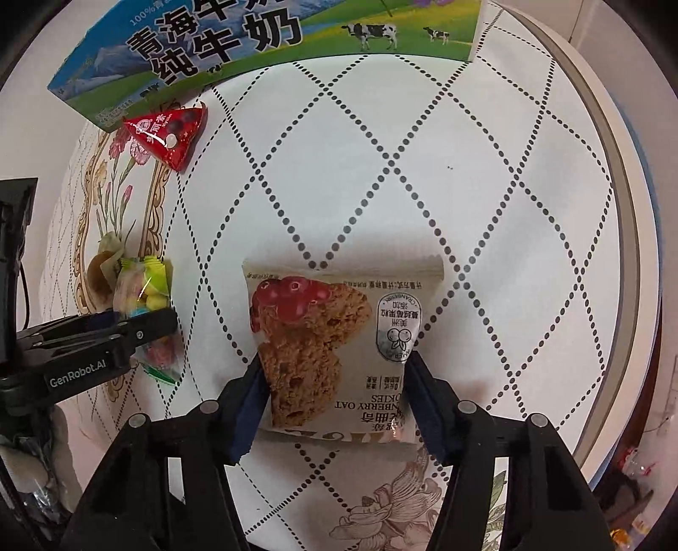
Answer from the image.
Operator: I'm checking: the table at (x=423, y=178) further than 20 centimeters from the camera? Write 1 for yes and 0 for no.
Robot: 0
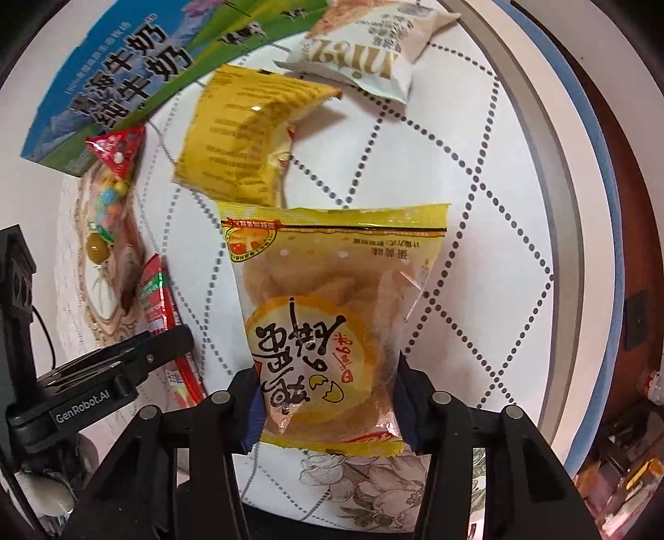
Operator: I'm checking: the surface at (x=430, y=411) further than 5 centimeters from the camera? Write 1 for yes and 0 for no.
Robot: 1
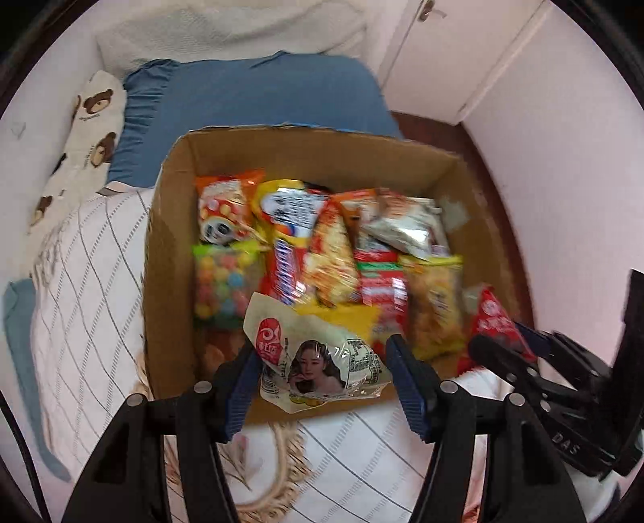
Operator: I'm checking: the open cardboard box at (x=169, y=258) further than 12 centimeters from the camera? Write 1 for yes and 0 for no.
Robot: 1
